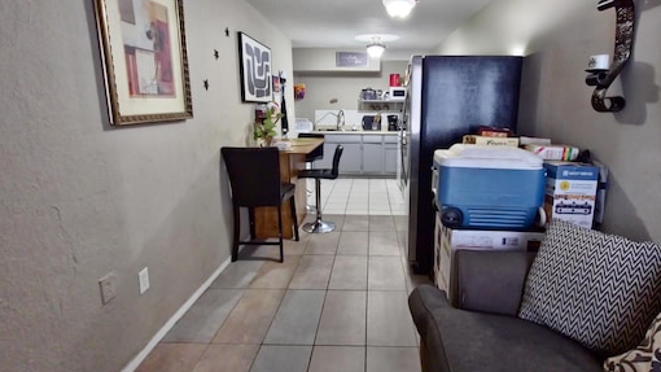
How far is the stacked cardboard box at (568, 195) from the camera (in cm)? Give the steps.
Endpoints: (571, 162), (571, 224)
Actual size ≈ 29.8 cm
Apparent size = 224 - 162 = 62 px
Focal length ≈ 330 px
Distance = focal length · actual size / apparent size = 330 · 29.8 / 62 = 158.6 cm
